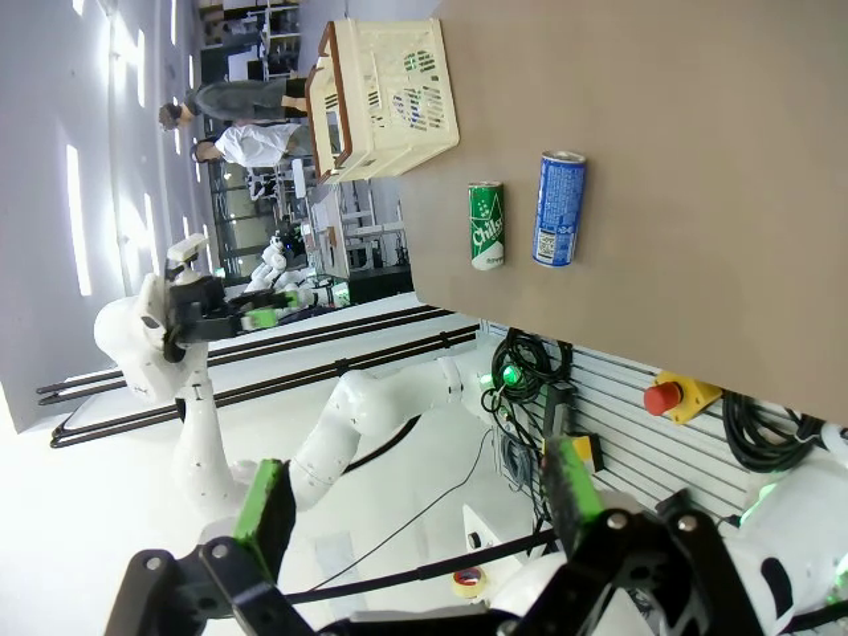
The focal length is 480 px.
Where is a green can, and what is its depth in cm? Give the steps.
Location: (484, 192)
Endpoints: (485, 181), (488, 269)
Size in the image = √((488 - 485)² + (269 - 181)²) = 88 px
True size ≈ 13.5 cm
Depth = focal length × true size / size in the image = 480 × 13.5 / 88 = 73.6 cm
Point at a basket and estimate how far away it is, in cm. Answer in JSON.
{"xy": [378, 86], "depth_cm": 73.0}
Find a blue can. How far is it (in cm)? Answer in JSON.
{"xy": [563, 168], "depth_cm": 50.0}
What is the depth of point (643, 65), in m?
0.389
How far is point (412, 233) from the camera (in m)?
1.160
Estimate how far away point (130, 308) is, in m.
0.614
